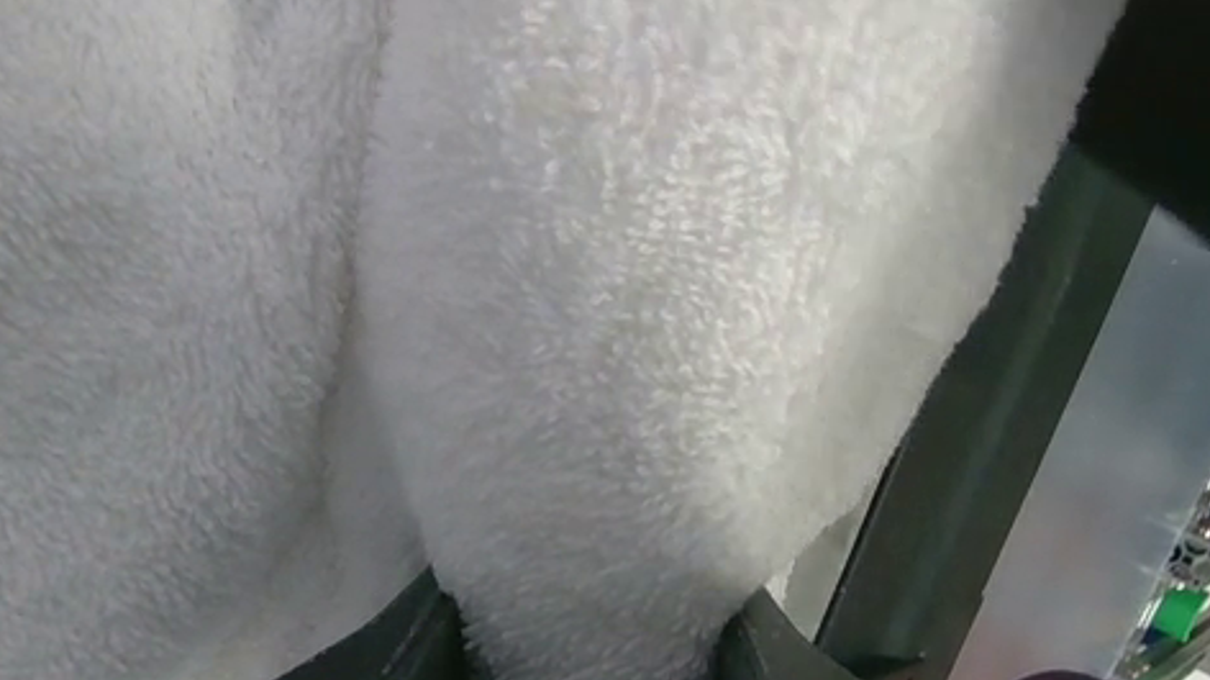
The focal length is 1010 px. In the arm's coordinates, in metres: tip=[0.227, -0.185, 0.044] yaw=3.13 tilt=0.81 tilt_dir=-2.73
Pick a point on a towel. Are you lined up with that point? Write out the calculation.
Towel: at (331, 209)
Going straight down, the gripper lands at: (444, 461)
Gap right in the picture ~ -0.016 m
Gap up in the picture ~ 0.050 m
Picture right, in the arm's axes = (cos(yaw), sin(yaw)) = (cos(3.13), sin(3.13)) = (-1.000, 0.012)
Picture up, in the arm's axes = (-sin(yaw), cos(yaw)) = (-0.012, -1.000)
Move = gap right * picture right + gap up * picture up = -0.016 * (-1.000, 0.012) + 0.050 * (-0.012, -1.000) = (0.015, -0.050) m
Goal = tip + move = (0.227, -0.185) + (0.015, -0.050) = (0.242, -0.235) m
Distance to move = sqrt(0.015**2 + (-0.050)**2) = 0.052 m
Lined up (within 0.02 m)? 0.052 >= 0.02, so no
